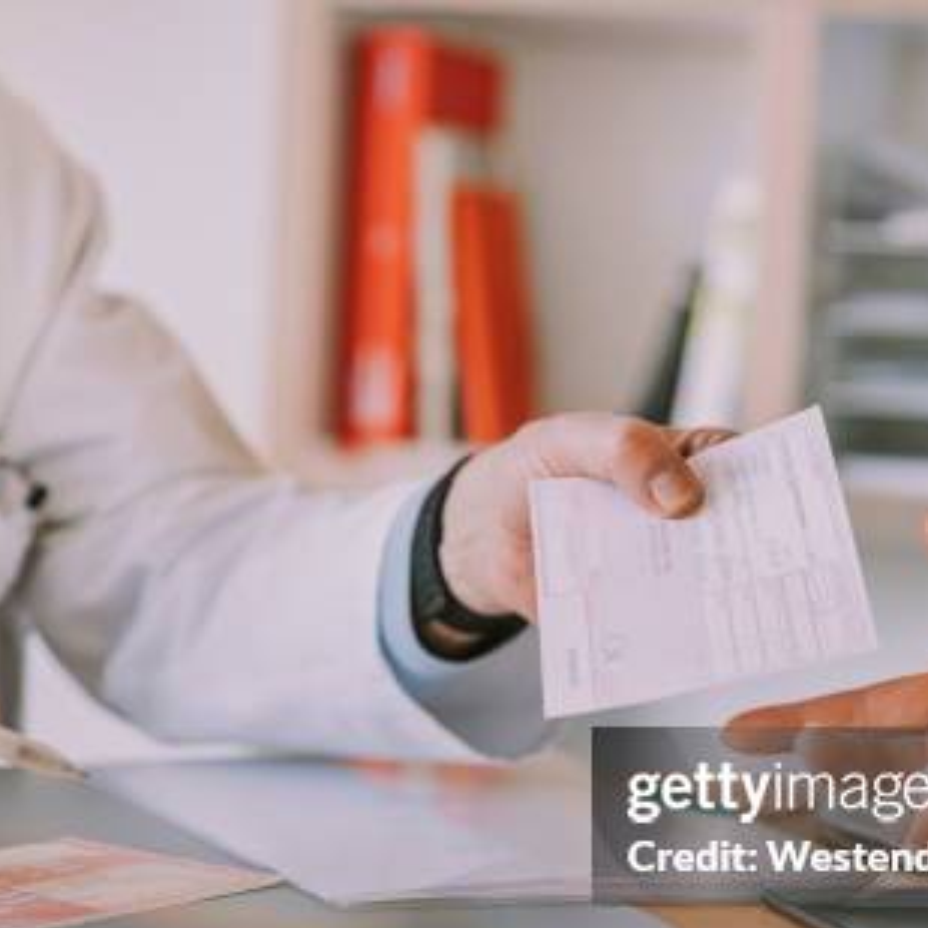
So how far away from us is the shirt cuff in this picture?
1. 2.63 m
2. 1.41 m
2
